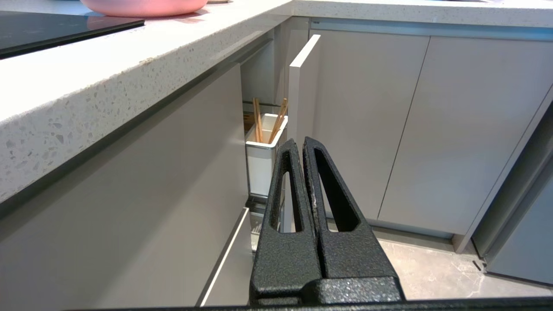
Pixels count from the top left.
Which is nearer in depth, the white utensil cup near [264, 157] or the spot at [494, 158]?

The white utensil cup near [264, 157].

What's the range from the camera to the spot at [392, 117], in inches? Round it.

Approximately 32 inches.

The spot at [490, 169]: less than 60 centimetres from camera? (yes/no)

No.

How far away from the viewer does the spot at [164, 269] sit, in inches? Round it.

Approximately 13 inches.

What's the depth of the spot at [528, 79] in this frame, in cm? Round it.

Approximately 69 centimetres.

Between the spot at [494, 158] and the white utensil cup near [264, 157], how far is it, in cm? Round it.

Approximately 69 centimetres.

